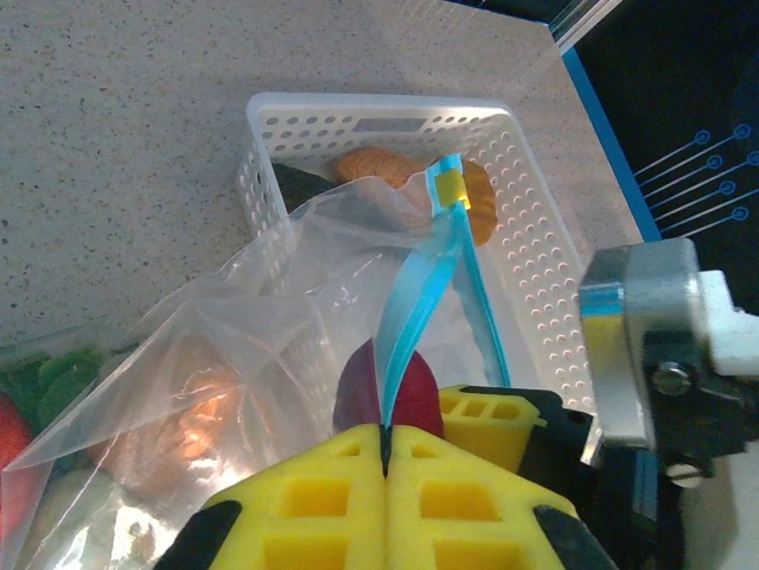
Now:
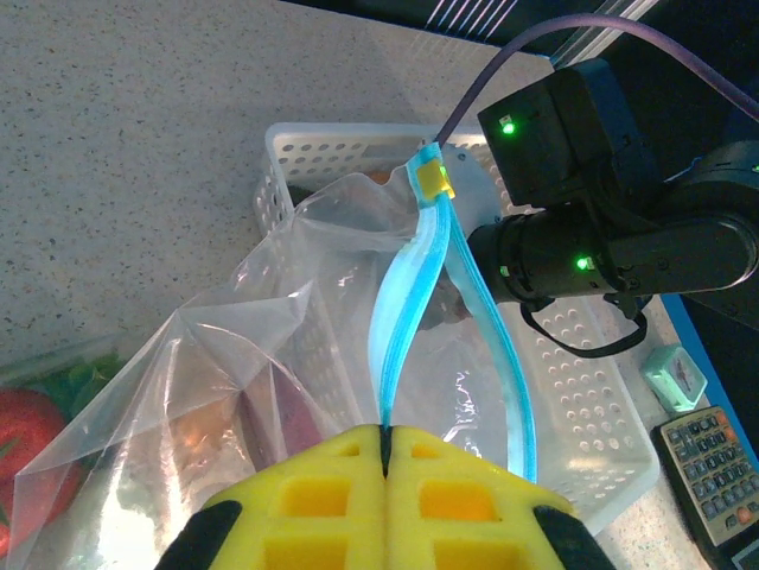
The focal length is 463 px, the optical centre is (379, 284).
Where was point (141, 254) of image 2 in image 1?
[107, 237]
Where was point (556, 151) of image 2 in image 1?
moved
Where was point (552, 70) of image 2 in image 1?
[551, 39]
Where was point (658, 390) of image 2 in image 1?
hidden
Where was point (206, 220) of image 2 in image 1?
[180, 198]
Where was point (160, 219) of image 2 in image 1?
[128, 197]
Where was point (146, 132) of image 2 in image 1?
[110, 101]
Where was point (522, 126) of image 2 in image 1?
moved
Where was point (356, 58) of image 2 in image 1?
[343, 22]
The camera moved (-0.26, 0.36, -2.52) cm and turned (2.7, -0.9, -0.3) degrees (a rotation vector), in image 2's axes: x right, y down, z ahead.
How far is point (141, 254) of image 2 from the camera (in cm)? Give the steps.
Match in image 1: (107, 237)
Lens distortion: small
Without the rotation = (107, 237) rotated by (-2.7, 0.9, 0.3) degrees = (118, 258)
Shift in x = 118 − 141 = -23 px
Pixels from centre = 118 − 379 = -261 px
Depth = (focal length × move right − pixels from centre × move ahead) / shift = (463 × (-0.26) − (-261) × (-2.52)) / (-23) = (-120.38 − 657.72) / (-23) = -778.1 / (-23) = 33.8 cm
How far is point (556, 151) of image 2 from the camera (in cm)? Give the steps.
Match in image 1: it moved, so can't triangulate
Depth ≈ 23.6 cm
